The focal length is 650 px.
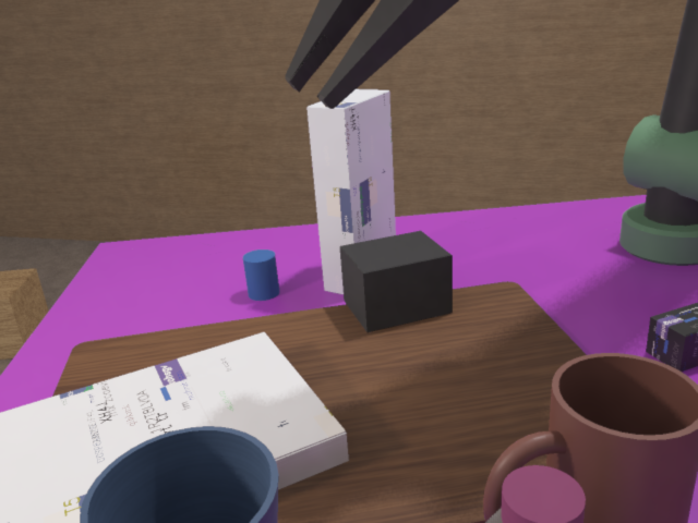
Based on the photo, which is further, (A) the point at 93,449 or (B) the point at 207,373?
(B) the point at 207,373

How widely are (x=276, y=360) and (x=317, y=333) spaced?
0.080m

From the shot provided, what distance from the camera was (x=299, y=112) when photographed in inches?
112.18

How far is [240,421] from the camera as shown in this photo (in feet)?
1.350

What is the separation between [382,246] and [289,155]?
8.020ft

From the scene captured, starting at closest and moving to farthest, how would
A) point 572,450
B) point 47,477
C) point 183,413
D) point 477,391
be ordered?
point 572,450
point 47,477
point 183,413
point 477,391

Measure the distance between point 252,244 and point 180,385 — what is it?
31.6 cm

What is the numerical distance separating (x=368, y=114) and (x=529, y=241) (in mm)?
246

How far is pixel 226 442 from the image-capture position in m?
0.299

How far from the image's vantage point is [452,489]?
0.376 meters

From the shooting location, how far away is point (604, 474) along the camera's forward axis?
0.276 m

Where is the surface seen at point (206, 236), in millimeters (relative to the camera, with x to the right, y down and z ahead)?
(-172, -30, 783)

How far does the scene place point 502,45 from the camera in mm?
2511

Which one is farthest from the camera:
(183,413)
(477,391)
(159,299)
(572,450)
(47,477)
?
(159,299)

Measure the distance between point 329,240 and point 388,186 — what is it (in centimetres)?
8.2

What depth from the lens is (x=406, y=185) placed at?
2.856m

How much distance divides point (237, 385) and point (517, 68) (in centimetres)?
236.3

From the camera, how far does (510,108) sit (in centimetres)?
260.0

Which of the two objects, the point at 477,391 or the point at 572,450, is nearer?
the point at 572,450

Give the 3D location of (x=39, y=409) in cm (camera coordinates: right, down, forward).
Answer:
(-20.9, 10.0, 43.9)

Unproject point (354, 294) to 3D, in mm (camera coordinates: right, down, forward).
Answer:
(5, 29, 557)

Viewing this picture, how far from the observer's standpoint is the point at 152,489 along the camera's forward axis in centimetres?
29.7
